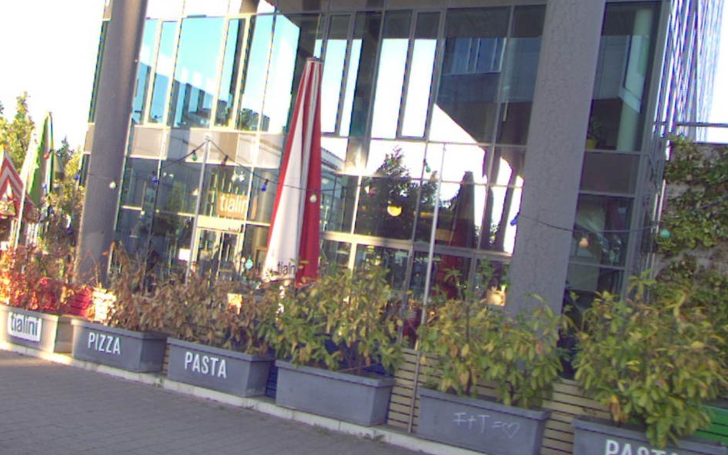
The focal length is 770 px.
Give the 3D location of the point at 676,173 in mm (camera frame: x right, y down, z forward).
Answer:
(7169, -1177, 19137)

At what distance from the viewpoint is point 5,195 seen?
1194 cm

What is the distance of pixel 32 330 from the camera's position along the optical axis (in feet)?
27.4

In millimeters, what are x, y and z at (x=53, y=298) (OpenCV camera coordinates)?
(-3752, 826, 8793)

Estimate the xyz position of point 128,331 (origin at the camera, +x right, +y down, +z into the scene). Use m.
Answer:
(-2.50, 1.06, 7.82)

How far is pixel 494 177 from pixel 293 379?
369 inches

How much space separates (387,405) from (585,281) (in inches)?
474

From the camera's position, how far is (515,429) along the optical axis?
20.7 ft

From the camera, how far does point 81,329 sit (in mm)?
8109

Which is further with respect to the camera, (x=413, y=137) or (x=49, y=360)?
(x=413, y=137)

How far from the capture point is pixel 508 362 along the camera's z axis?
21.2 ft

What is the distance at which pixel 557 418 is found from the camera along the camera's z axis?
6.71 metres

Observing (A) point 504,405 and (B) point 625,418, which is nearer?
(B) point 625,418

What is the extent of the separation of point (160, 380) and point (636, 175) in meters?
10.1

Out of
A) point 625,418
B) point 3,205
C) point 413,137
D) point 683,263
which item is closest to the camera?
point 625,418

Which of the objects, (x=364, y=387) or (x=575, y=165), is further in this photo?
(x=575, y=165)

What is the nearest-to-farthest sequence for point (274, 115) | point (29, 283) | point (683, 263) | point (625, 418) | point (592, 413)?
point (625, 418) → point (592, 413) → point (29, 283) → point (274, 115) → point (683, 263)

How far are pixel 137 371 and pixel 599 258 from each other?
12.9 metres

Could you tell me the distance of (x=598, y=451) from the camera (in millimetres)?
6082

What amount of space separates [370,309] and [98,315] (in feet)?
10.8

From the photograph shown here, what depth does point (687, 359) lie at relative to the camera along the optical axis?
19.0ft

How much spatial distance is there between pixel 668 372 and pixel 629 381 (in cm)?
28

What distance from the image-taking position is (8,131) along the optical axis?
30.1 meters
